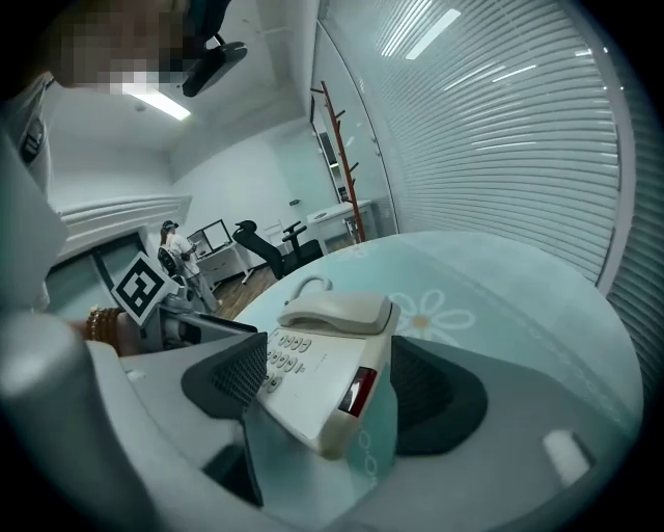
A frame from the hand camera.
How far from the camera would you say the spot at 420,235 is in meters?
0.49 metres
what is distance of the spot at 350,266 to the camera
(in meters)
0.46 metres
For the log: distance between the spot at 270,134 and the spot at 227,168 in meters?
1.03 metres
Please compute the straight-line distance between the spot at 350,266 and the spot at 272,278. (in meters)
2.43 metres
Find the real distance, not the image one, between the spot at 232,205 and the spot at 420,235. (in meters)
3.32 metres
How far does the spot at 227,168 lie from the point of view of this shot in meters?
2.41 metres
